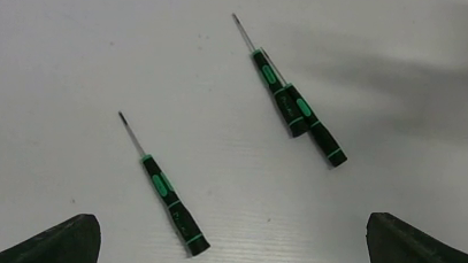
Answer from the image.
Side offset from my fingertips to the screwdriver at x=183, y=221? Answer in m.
0.049 m left
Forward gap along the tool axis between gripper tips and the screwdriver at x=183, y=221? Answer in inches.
about 5.0 in
